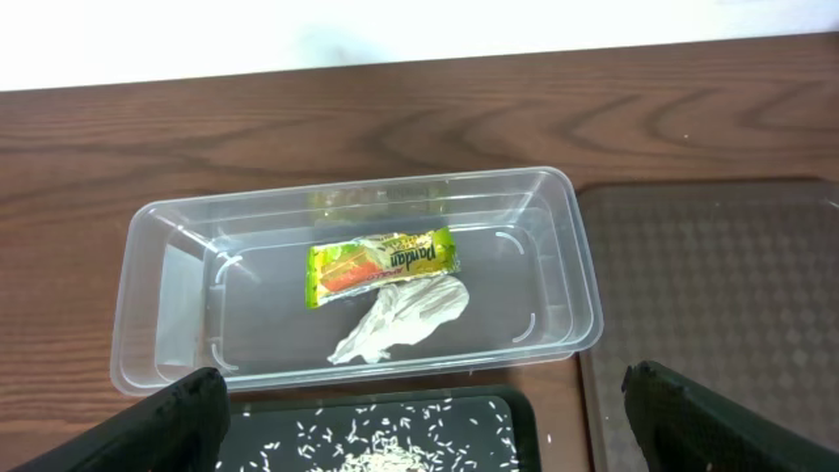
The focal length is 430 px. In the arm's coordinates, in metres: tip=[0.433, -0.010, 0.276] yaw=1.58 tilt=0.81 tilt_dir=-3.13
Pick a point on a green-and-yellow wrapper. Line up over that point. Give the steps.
Green-and-yellow wrapper: pixel (365, 262)
Spot straight below the gripper: (417, 393)
Error right in the picture ≈ -0.047 m
Error up in the picture ≈ 0.107 m
Picture right, in the arm's axes = (cos(yaw), sin(yaw)) = (cos(1.58), sin(1.58)) = (-0.009, 1.000)
Picture up, in the arm's axes = (-sin(yaw), cos(yaw)) = (-1.000, -0.009)
Move = error right * picture right + error up * picture up = -0.047 * (-0.009, 1.000) + 0.107 * (-1.000, -0.009) = (-0.107, -0.048) m
Goal = tip + move = (0.433, -0.010) + (-0.107, -0.048) = (0.326, -0.058) m
Distance to move = sqrt((-0.107)^2 + (-0.048)^2) = 0.117 m
Lined up already (within 0.02 m)? 0.117 >= 0.02, so no
